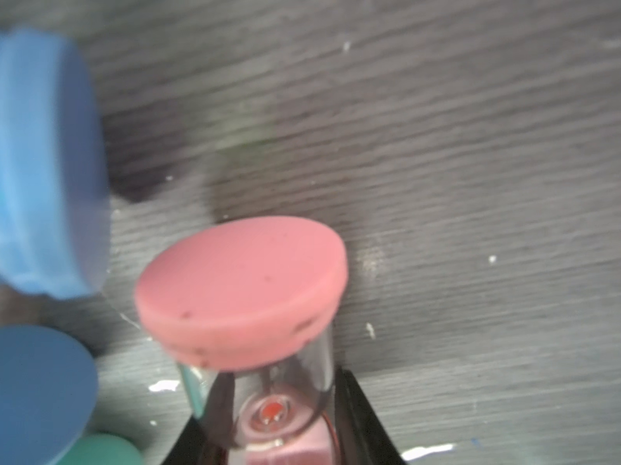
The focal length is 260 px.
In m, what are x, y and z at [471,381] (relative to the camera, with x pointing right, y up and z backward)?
(0.061, -0.053, -0.104)

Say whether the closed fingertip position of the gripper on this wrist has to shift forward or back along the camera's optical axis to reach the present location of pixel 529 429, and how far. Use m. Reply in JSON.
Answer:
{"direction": "forward", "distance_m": 0.021}

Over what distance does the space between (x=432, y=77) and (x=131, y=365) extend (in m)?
0.131

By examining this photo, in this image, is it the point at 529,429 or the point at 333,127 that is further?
the point at 529,429

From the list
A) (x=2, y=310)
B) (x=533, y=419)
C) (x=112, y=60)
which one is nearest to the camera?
(x=112, y=60)

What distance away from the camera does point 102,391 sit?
9.9 centimetres

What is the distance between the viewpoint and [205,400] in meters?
0.059

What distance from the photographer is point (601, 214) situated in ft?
0.261

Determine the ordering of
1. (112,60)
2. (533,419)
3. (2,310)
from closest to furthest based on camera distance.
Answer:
(112,60) < (2,310) < (533,419)

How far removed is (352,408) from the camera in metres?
0.073

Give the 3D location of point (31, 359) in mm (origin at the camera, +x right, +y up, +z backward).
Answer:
(-91, -39, -78)

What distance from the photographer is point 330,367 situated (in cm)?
8.2

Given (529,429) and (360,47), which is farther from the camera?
(529,429)

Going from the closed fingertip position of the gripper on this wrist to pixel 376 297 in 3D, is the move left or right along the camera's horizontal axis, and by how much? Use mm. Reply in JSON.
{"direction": "right", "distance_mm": 28}

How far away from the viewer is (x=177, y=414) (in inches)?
4.14

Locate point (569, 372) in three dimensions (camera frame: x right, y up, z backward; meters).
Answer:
(0.095, -0.048, -0.104)

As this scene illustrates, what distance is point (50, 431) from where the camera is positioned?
0.238 feet

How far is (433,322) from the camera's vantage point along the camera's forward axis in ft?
0.303

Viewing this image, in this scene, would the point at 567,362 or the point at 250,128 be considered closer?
the point at 250,128

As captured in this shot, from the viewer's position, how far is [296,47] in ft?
0.197

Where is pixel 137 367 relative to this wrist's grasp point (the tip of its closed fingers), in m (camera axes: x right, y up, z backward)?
(-0.060, 0.003, 0.000)

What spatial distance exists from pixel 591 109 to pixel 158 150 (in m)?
0.109

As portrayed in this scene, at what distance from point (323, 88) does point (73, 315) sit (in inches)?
4.20

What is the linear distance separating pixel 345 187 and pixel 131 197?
60mm

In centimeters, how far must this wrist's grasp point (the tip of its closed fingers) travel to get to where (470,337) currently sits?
6.4

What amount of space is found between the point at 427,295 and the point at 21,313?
14.0 centimetres
